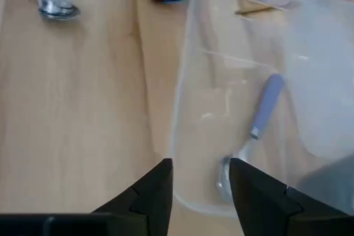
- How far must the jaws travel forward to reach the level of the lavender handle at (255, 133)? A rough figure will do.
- 12 cm
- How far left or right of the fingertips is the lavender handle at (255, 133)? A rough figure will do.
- right by 6 cm
